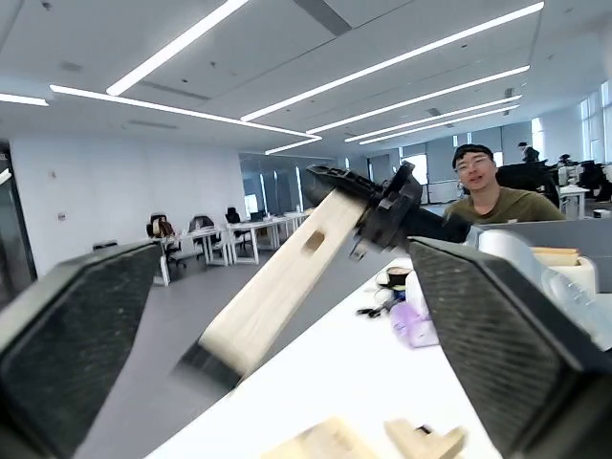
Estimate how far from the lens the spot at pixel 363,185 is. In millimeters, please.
270 mm.
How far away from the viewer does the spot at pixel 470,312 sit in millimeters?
64 mm.
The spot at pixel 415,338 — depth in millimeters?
689 mm.
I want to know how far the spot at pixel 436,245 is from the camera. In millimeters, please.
82 mm.
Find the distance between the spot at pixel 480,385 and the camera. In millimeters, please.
62 mm.
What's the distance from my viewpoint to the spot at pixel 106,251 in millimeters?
74 mm.
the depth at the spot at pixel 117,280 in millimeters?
72 mm.
